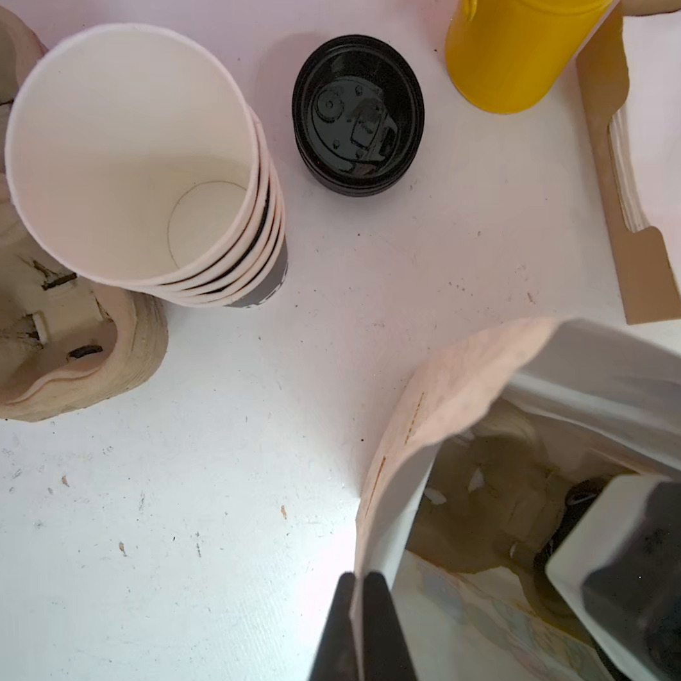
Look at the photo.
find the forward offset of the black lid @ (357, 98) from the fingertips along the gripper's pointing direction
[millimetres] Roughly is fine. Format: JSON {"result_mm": 290}
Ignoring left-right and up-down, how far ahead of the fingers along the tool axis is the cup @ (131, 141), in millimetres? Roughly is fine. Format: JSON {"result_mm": 156}
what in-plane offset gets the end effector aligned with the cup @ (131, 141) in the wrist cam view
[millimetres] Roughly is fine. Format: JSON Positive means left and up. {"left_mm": 104, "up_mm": 82}
